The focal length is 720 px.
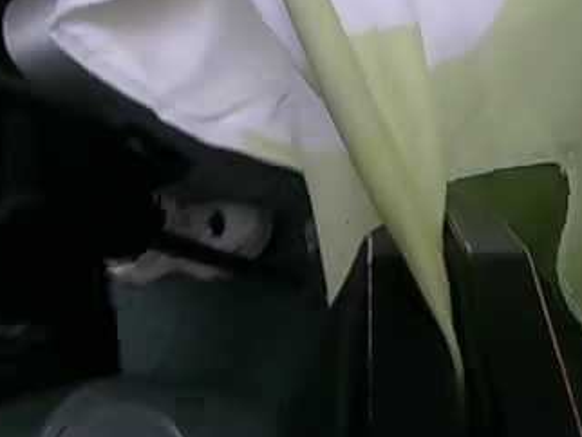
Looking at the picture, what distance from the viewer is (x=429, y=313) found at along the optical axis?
7.0 centimetres

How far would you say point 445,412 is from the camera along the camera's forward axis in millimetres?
63

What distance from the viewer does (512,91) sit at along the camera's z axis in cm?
9.9

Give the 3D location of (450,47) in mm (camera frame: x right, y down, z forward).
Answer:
(23, -25, 101)

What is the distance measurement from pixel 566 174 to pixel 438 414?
0.046m

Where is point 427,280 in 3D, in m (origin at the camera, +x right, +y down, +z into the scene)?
(0.014, 0.006, 0.073)

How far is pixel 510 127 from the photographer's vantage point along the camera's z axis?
99 millimetres

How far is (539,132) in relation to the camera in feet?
0.319

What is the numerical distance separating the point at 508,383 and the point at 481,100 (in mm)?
49

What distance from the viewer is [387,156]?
7.6 centimetres

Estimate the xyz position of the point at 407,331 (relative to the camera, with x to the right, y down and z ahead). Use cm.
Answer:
(1.1, 1.1, 6.9)

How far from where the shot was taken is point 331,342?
0.228 feet

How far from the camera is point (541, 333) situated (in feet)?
0.221

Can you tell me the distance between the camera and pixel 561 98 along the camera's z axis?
0.097 m
